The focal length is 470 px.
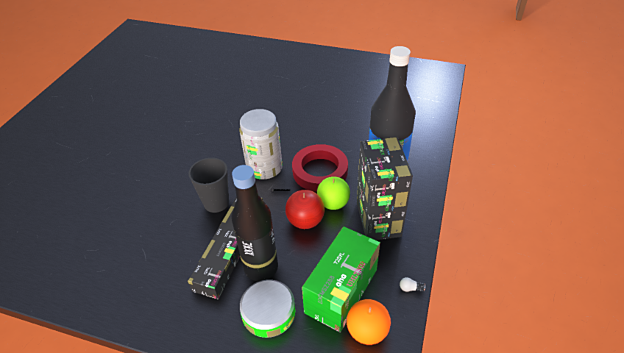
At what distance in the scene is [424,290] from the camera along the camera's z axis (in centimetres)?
76.2

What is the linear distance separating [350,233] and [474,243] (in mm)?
999

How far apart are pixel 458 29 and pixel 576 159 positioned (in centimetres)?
107.6

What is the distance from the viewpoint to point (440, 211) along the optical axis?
891 mm

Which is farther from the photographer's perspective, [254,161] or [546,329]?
[546,329]

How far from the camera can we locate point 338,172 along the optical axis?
93.7cm

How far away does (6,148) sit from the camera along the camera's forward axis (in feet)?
3.45

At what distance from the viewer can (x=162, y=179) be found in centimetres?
97.1

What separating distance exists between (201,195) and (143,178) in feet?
0.60

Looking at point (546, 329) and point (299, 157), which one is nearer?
point (299, 157)

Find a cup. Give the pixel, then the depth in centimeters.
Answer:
(213, 191), 85.3 centimeters

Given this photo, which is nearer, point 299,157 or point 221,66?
point 299,157

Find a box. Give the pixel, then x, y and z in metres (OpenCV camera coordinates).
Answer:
(340, 278), at (0.042, 0.152, 0.704)

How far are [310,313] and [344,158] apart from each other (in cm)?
34.4

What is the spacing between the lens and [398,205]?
0.79m

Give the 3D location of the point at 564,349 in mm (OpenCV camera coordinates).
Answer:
(722, 496, 1353)

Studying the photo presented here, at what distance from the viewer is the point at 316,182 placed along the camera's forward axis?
3.017 ft

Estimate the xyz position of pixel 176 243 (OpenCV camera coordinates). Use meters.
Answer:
(-0.246, 0.122, 0.857)

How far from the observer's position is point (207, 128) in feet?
3.55
